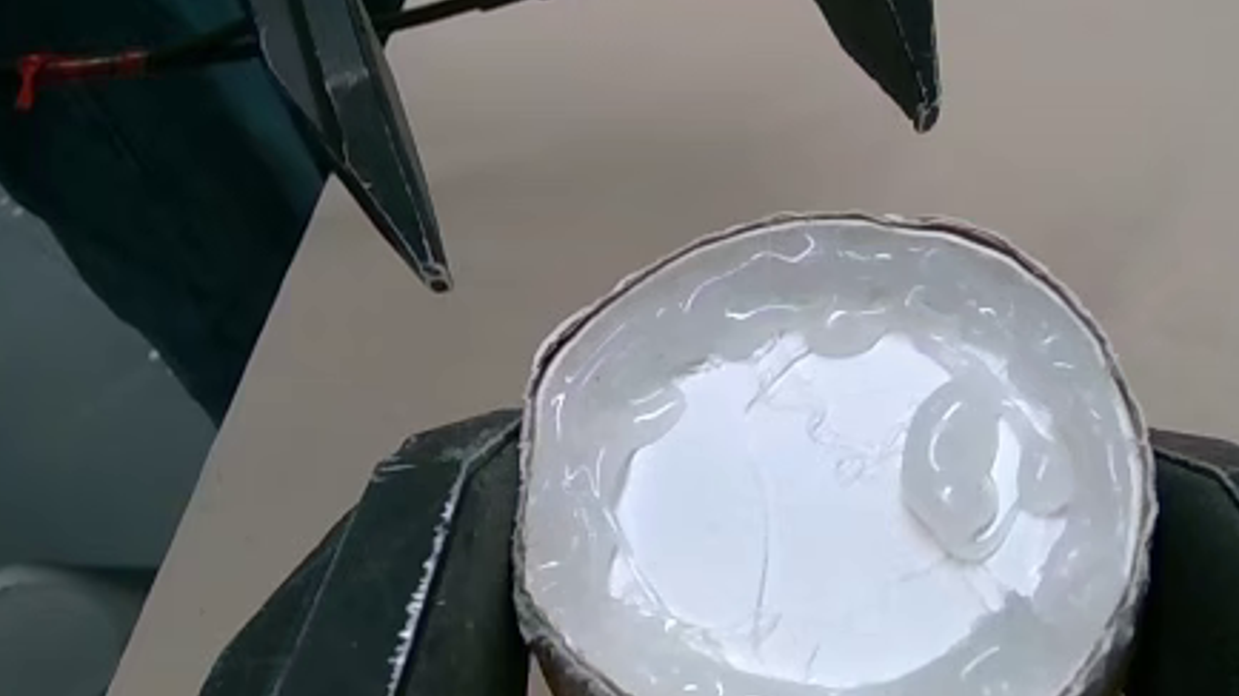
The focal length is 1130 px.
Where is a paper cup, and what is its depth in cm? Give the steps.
Location: (840, 469)
Opposite edges: (515, 554), (1138, 597)
Size in the image = √((1138 − 515)² + (597 − 554)²) = 624 px
True size ≈ 4.6 cm
Distance from the camera = focal length × true size / size in the image = 1130 × 4.6 / 624 = 8.3 cm
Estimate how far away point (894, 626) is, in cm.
8.1
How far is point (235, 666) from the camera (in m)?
0.07
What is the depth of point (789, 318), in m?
0.10
